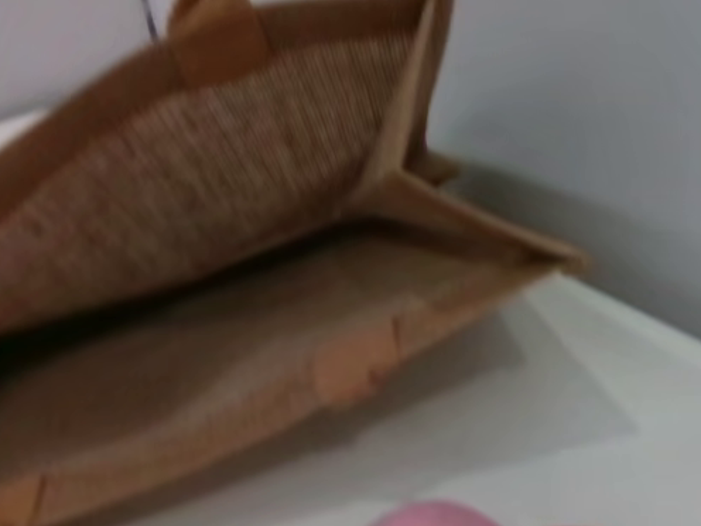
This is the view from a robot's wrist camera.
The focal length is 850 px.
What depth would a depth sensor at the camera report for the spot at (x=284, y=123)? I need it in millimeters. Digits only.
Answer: 415
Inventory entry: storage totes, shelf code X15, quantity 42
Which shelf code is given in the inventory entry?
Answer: Shelf code X15
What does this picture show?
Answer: It shows a blurry close-up of an open brown bag with a woven-looking inner side, resting on a white surface.
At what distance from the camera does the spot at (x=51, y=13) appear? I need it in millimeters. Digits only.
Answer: 951
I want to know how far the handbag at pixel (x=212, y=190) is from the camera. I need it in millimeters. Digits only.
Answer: 429
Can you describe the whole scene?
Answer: An open brown bag with a coarse, woven look lies on a white surface, with its mouth facing the camera and its side folded inward. A pale grey wall stands behind it on the right, and the bag casts a soft shadow on the surface. Part of a rounded pink object shows at the bottom edge, and the whole image is blurry.
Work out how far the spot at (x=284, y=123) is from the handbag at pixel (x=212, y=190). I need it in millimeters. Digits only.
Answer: 50
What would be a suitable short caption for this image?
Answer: An open brown bag lies on a white surface beside a pale wall.
